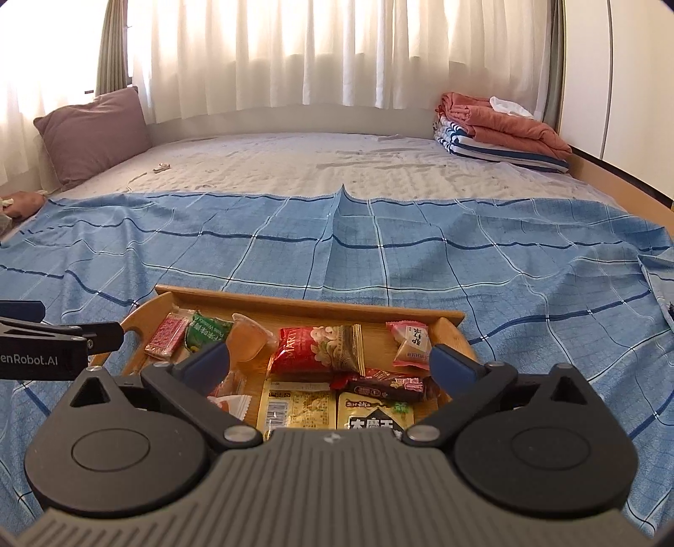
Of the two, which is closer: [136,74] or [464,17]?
[464,17]

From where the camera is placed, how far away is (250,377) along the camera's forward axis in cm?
27.6

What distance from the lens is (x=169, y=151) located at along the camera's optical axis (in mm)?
1251

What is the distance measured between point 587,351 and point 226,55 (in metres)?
1.71

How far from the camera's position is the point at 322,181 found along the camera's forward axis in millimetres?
792

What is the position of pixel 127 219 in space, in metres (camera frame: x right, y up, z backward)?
(-0.435, 0.104, -0.553)

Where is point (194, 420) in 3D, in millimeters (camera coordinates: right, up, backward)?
(-31, -34, -59)

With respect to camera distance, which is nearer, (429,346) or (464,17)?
(429,346)

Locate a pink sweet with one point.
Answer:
(411,343)

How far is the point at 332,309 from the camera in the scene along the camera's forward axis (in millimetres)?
341

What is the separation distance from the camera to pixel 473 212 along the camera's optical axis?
600mm

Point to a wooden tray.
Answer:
(453, 328)

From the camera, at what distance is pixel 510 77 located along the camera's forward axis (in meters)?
1.20

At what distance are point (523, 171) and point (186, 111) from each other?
160.6cm

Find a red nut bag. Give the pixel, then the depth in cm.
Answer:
(316, 351), 26.4 cm

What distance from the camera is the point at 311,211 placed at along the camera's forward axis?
59.9cm

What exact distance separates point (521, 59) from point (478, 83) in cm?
30.5

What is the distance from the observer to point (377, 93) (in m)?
1.29

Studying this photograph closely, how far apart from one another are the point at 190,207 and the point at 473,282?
1.848 ft

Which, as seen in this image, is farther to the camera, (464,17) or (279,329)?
(464,17)
